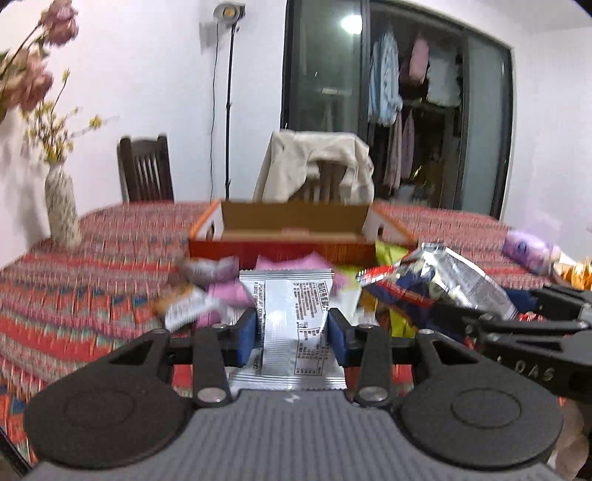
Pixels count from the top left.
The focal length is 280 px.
- farthest of the spot at pixel (423,115) and the spot at pixel (159,170): the spot at pixel (423,115)
- the spot at pixel (330,209) depth value: 2 feet
- nearest pick (the spot at pixel (480,164), the spot at pixel (338,149)): the spot at pixel (338,149)
- viewer distance to the spot at pixel (434,140): 11 feet
